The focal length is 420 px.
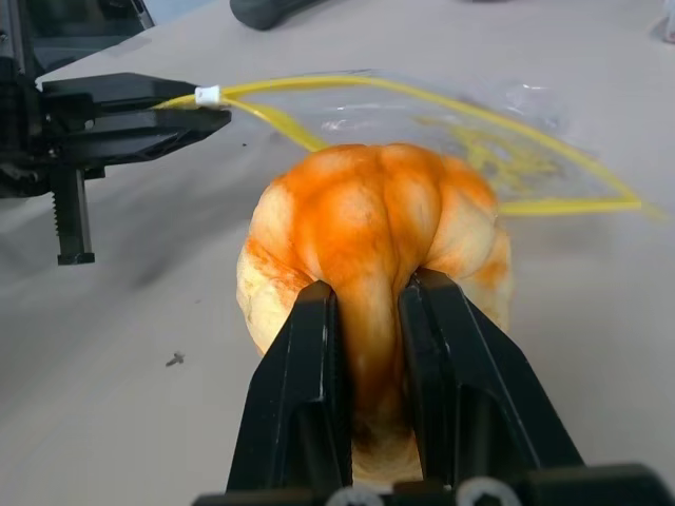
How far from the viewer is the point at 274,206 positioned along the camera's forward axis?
0.100 metres

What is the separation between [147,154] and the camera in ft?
0.563

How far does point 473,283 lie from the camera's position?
9.9 cm

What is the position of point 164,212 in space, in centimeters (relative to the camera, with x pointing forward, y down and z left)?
(26.0, -2.5, 10.6)

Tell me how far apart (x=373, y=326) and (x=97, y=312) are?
0.188 m

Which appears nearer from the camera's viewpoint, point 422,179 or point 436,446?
point 436,446

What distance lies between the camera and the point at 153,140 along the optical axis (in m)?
0.167

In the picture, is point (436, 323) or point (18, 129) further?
point (18, 129)

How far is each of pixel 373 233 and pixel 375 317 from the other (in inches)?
0.65

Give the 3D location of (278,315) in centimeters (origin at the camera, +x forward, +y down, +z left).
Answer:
(9.1, 1.4, 1.2)

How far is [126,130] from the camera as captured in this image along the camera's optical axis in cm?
16.5

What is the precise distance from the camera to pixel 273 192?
10.2 centimetres

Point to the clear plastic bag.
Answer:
[423, 117]

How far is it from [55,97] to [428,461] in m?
0.184

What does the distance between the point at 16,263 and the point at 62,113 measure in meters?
0.135

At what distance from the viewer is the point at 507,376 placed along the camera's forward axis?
0.061m

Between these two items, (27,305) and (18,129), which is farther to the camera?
(27,305)

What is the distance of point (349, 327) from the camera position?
77 mm
